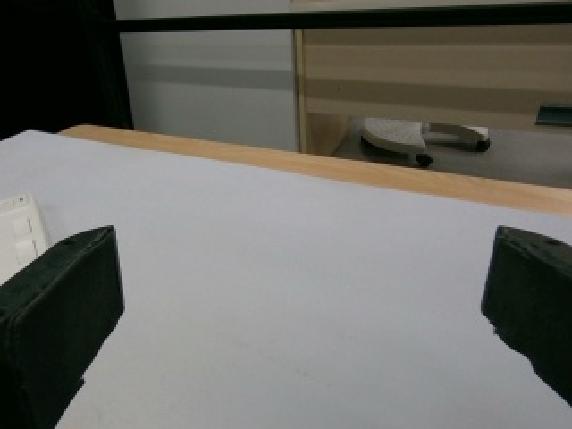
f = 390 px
- Give the depth of the spot at (320, 158) relative to the camera. Roughly is fine.
- 21 inches
- Estimate how far from the lens the spot at (61, 218) is. Roughly is fine.
- 15 inches
- Depth-wise, how much farther is the spot at (213, 63) than the spot at (513, 34)? Roughly is fine.
- 15 inches
- How far does the spot at (213, 285) lie from the point of view of this shot? Roughly is fine.
- 12 inches
- Estimate, in the real 3D scene, the distance from the spot at (479, 52) to the spot at (61, 218). Roughly is fine.
- 50 inches
